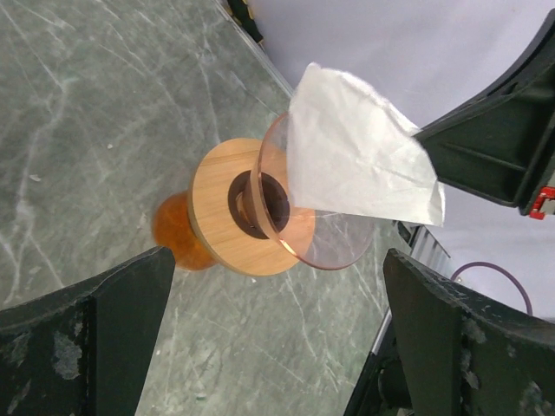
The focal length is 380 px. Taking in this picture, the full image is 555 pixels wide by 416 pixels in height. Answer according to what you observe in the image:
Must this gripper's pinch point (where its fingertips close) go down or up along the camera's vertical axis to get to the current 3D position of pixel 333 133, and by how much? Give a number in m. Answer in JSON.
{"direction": "up", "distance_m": 0.064}

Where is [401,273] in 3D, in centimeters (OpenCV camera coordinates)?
(4.2, 2.2, 12.3)

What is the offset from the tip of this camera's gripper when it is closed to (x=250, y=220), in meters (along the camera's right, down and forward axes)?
(-0.022, -0.008, 0.156)

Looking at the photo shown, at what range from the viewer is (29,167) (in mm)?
354

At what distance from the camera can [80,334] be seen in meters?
0.086

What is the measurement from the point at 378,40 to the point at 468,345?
51.3 cm

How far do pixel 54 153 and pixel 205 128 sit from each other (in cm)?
17.3

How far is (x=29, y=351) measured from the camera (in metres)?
0.070

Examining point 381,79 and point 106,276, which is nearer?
point 106,276

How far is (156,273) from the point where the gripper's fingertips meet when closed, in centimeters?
4.6

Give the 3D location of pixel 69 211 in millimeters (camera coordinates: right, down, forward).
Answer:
(-198, 4, 364)

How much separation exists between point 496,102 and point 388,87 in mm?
372

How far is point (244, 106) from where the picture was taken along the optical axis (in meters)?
0.522

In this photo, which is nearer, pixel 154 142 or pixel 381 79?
pixel 154 142

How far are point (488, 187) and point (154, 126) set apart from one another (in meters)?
0.355

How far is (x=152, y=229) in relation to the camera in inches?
15.92

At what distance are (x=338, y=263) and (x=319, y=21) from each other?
41.8cm

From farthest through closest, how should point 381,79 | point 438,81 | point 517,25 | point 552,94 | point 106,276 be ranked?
1. point 381,79
2. point 438,81
3. point 517,25
4. point 552,94
5. point 106,276

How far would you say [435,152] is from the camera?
0.227m

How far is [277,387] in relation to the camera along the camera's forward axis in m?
0.441

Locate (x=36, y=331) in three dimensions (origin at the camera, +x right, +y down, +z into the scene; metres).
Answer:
(-0.046, 0.023, 0.072)

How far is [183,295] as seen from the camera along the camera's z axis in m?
0.406

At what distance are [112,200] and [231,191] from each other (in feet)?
0.512

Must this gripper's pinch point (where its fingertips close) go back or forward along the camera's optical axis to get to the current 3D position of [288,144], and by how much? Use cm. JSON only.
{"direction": "forward", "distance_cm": 8.4}

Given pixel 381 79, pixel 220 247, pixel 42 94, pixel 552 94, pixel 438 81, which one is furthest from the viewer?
pixel 381 79

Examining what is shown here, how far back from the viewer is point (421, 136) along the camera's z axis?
0.225 metres

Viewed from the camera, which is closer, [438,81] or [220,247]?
[220,247]
